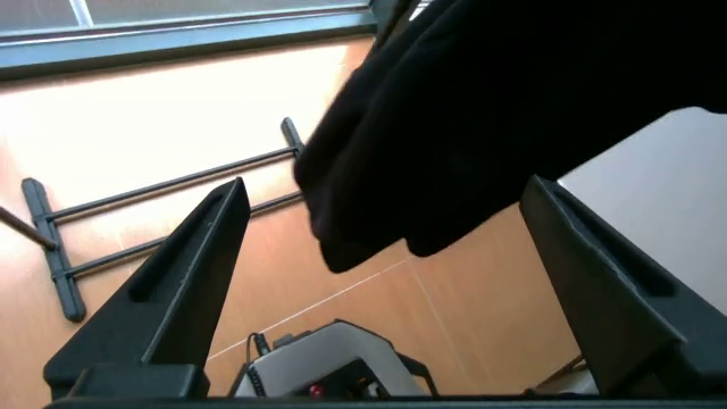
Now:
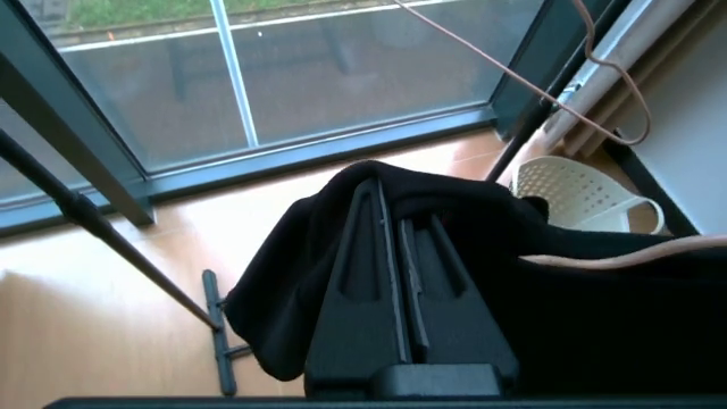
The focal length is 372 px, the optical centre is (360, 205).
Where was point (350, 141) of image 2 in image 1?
[214, 32]
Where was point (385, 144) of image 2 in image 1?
[256, 41]
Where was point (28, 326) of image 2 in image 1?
out of view
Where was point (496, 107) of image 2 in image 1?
[376, 11]
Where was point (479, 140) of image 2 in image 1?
[359, 47]
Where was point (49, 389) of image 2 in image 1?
out of view
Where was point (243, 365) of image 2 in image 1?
[92, 285]
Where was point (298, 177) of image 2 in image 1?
[148, 72]
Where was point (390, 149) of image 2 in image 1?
[262, 47]
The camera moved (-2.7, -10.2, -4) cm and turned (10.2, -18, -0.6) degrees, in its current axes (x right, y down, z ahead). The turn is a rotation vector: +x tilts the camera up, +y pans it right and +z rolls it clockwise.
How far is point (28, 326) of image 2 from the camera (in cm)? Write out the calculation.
Match in image 1: out of view, so can't triangulate
Depth by eye ≈ 116.3 cm
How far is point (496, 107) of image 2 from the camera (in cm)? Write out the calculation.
Match in image 1: (376, 11)
Lens distortion: small
With the camera's turn undone = (376, 11) rotated by (-10.2, 18, 0.6) degrees = (495, 81)
Disparity in y = 81 - 107 = -26 px
Pixels from centre = 81 - 205 = -124 px
Depth = (focal length * move down - pixels from centre * move ahead) / disparity = (372 * (-10.2) - (-124) * (-4)) / (-26) = (-3794.4 - 496) / (-26) = -4290.4 / (-26) = 165.0 cm
